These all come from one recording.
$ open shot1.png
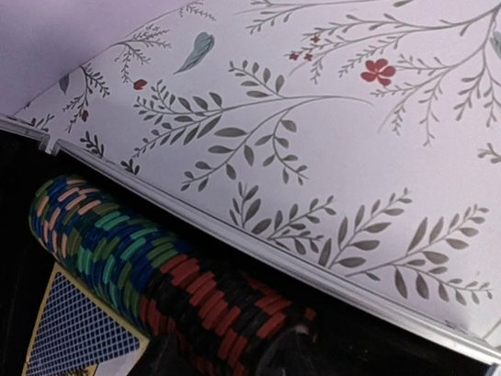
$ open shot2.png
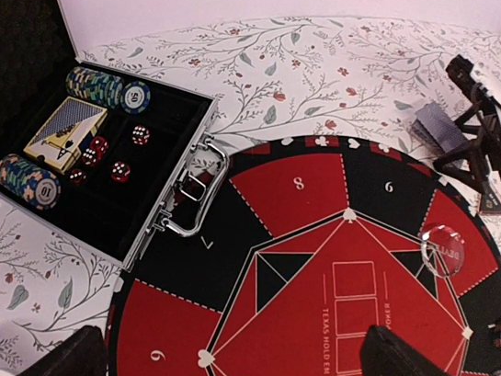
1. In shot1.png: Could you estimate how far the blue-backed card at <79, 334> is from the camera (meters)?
Roughly 0.118 m from the viewpoint.
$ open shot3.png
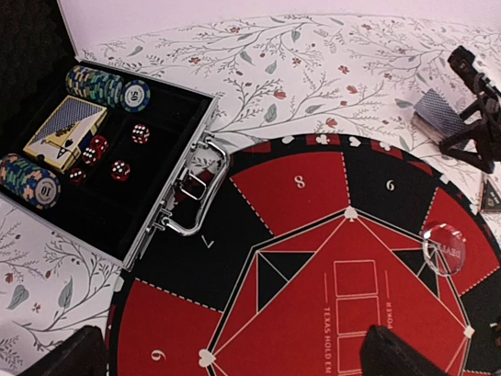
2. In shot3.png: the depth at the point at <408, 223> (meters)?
Depth: 0.322 m.
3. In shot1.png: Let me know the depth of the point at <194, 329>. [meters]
The depth is 0.088 m.
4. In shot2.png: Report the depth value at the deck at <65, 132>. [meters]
Its depth is about 0.303 m.
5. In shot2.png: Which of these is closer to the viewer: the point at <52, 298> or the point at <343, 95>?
The point at <52, 298> is in front.
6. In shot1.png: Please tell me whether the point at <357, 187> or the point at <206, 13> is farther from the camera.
Looks like the point at <206, 13>.
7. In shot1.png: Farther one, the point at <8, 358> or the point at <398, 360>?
The point at <8, 358>, I'd say.
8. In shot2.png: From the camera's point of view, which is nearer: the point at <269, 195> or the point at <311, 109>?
The point at <269, 195> is the nearer one.
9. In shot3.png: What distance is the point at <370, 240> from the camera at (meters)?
0.310 m.
